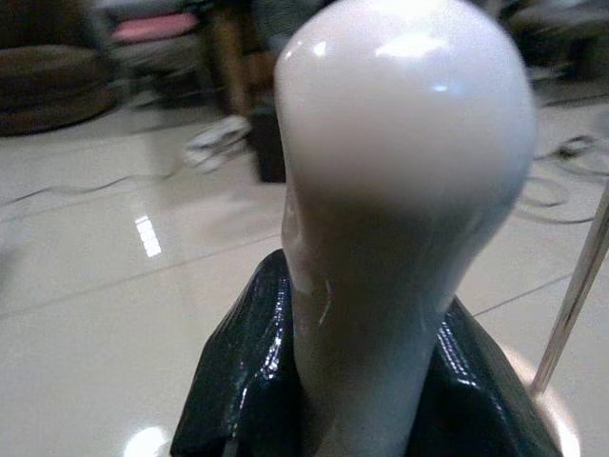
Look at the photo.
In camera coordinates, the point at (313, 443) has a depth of 6.2 cm.
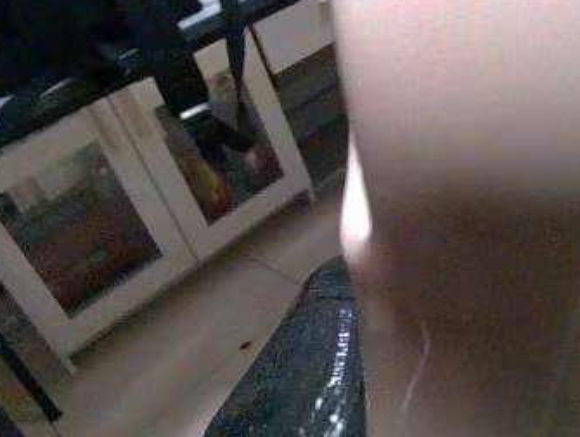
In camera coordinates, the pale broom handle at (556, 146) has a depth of 4.9 cm.
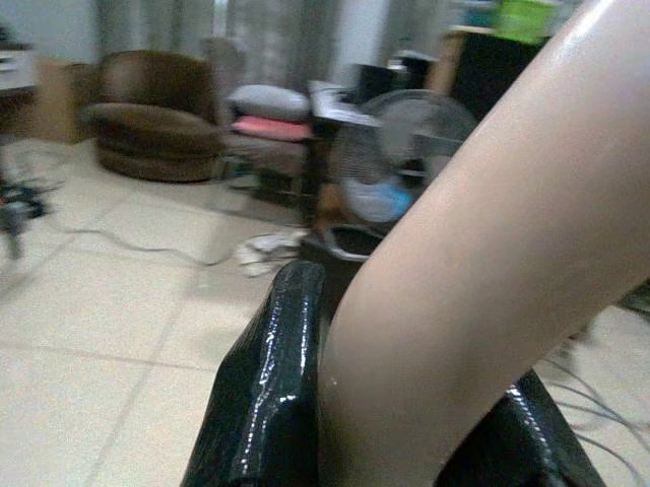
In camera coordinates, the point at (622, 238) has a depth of 5.4 cm.
